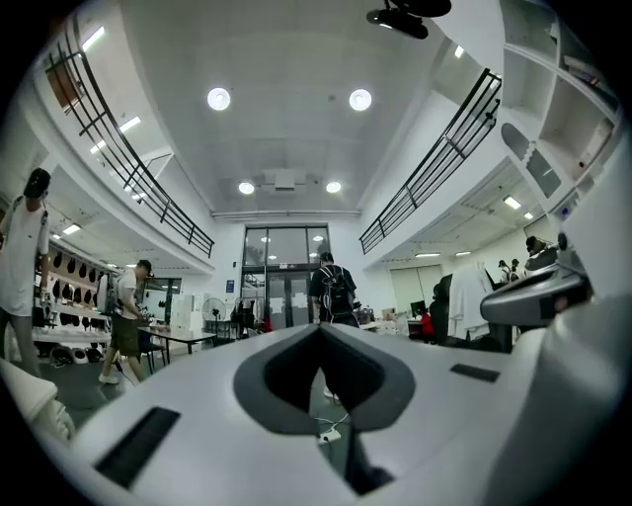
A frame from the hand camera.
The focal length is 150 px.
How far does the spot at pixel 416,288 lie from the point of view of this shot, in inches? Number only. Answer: 224.9
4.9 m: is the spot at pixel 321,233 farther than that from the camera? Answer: Yes.
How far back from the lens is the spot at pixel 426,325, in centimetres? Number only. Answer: 170.7
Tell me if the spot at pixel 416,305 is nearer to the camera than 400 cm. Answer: No.
